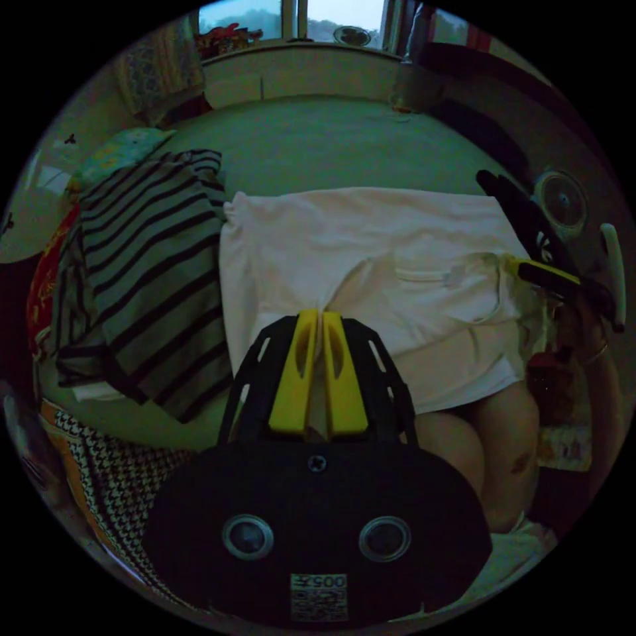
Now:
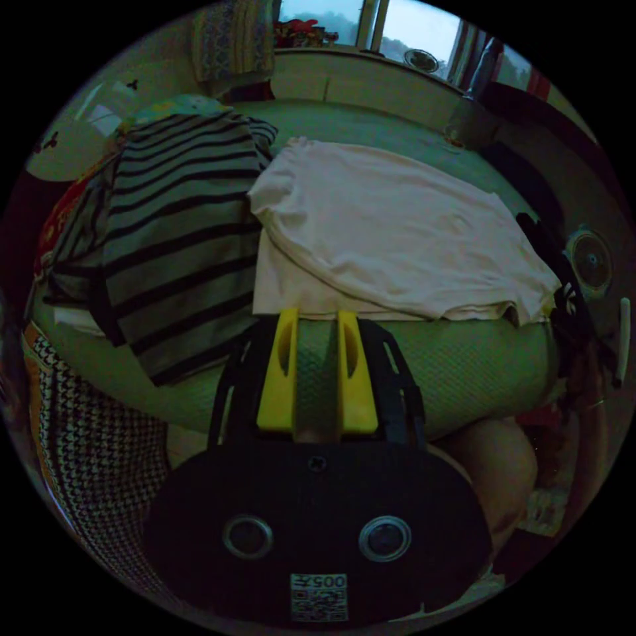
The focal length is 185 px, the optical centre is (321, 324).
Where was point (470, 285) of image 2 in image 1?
[433, 268]
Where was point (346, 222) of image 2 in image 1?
[306, 238]
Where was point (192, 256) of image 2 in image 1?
[181, 313]
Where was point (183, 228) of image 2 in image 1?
[165, 291]
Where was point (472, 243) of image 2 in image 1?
[431, 223]
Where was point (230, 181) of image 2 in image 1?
[191, 233]
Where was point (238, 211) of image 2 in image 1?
[208, 258]
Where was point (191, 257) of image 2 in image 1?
[181, 314]
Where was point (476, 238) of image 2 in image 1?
[435, 217]
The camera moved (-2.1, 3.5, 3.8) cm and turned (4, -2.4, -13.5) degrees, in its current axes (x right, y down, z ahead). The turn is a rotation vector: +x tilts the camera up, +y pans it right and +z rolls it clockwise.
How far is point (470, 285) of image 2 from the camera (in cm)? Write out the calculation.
Same point in image 1: (433, 268)
Lens distortion: too large to triangulate
Estimated depth ≈ 24.6 cm
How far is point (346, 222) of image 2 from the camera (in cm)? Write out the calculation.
Same point in image 1: (306, 238)
Lens distortion: too large to triangulate
Estimated depth ≈ 26.2 cm
